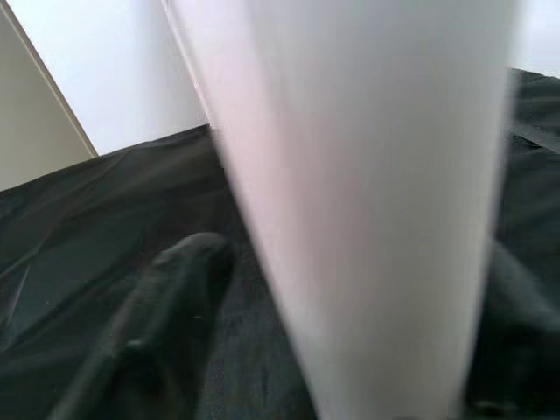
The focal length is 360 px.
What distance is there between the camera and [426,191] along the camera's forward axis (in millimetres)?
63

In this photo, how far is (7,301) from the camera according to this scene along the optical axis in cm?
26.7

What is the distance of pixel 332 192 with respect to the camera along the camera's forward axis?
63 mm

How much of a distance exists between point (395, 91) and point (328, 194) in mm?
20

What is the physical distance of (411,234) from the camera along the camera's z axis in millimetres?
60

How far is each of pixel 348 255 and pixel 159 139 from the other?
60.2 cm

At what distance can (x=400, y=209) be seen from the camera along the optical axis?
61mm

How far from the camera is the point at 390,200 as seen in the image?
0.198 feet

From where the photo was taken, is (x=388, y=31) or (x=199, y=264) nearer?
(x=388, y=31)

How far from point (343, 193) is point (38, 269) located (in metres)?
0.330

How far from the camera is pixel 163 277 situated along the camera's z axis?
0.225ft

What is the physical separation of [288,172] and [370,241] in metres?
0.021

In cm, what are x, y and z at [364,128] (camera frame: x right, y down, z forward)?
(1.4, -1.3, 5.9)

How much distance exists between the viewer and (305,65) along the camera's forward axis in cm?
6.1

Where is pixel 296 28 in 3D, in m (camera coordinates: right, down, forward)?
(0.003, -0.030, 0.060)

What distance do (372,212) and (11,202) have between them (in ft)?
1.882

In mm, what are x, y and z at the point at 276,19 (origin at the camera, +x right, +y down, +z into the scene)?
(-1, -33, 63)

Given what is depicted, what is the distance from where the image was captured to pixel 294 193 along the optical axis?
70 millimetres

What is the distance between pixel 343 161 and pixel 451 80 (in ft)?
0.157
